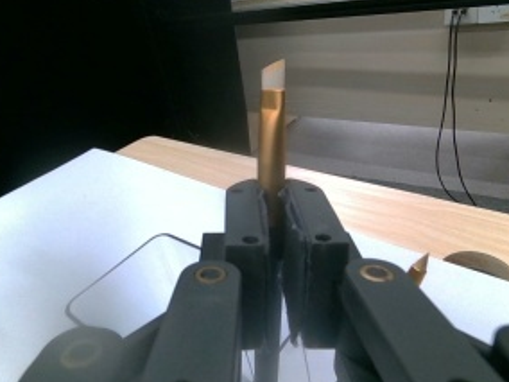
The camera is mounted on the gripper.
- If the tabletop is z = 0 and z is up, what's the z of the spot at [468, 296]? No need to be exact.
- 2 centimetres
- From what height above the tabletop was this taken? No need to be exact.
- 22 centimetres
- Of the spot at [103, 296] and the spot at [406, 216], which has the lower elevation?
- the spot at [406, 216]
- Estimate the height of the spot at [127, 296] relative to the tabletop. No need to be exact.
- 9 centimetres
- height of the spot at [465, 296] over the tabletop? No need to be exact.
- 2 centimetres
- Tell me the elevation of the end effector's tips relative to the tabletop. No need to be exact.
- 16 centimetres
